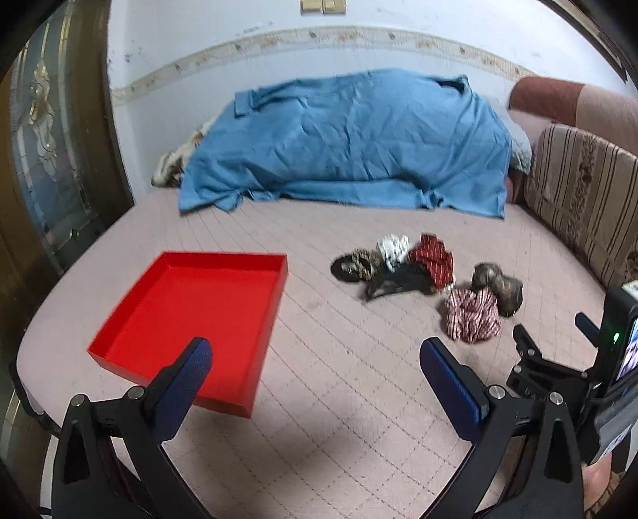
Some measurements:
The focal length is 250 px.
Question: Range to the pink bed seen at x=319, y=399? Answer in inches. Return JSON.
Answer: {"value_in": 8.7}

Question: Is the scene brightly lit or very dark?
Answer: Brightly lit

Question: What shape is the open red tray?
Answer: Rectangular

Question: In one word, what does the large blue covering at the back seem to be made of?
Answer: Fabric

